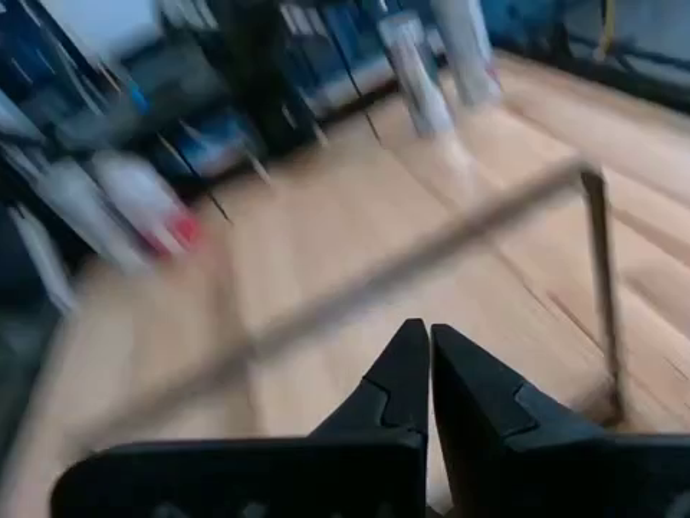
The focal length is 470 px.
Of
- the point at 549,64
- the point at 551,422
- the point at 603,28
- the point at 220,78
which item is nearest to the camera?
the point at 551,422

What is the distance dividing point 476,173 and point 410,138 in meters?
0.15

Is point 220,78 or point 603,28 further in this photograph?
point 603,28

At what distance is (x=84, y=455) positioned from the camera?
0.44m

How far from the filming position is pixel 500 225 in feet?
1.39

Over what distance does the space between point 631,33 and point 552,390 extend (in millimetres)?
2914

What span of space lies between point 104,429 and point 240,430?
162 millimetres

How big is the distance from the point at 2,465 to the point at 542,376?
20.55 inches

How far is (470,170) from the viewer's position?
51.2 centimetres

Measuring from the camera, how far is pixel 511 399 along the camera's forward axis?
0.07 m

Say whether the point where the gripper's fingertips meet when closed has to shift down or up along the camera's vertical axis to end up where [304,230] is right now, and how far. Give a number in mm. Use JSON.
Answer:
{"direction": "up", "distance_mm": 47}

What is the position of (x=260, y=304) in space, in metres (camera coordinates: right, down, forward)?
(-0.072, 0.040, 0.419)

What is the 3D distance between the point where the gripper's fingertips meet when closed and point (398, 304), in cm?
23.8

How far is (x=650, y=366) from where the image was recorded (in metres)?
0.27

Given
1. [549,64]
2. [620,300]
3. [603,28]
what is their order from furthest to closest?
[603,28], [549,64], [620,300]

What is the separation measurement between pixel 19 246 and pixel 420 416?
32.77 inches

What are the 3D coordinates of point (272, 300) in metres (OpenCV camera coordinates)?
(-0.062, 0.036, 0.417)

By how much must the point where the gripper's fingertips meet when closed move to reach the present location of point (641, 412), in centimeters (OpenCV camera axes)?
(15.2, 7.2, 14.7)

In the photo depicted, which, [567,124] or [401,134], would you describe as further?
[401,134]

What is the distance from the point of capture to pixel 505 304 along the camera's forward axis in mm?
300

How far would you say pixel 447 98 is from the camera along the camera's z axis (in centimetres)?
67.3

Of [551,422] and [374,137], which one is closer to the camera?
[551,422]

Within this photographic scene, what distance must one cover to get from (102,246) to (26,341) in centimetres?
17.4

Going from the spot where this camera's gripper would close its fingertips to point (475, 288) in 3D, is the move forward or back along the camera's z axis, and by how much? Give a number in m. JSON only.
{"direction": "forward", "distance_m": 0.214}

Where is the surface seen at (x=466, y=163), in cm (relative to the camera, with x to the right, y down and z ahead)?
(14.2, -11.1, 52.8)

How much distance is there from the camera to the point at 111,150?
623 mm

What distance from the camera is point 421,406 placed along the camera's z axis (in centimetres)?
6.5
